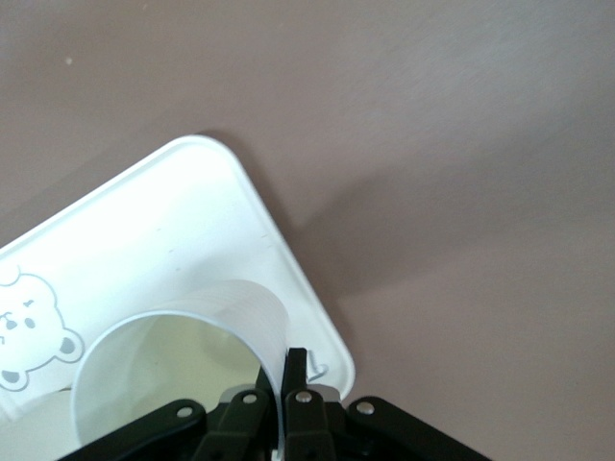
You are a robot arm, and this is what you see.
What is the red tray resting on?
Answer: The tray is white; it's on a plain brownish surface.
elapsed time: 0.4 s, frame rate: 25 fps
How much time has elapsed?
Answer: The elapsed time is 0.4 s.
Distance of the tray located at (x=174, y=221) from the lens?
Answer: About 26.3 cm
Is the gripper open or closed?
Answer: The gripper is closed on the rim of the white container.
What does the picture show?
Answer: A black gripper holds the rim of a white cup-like container over a white tray with a bear drawing, on a brownish surface.
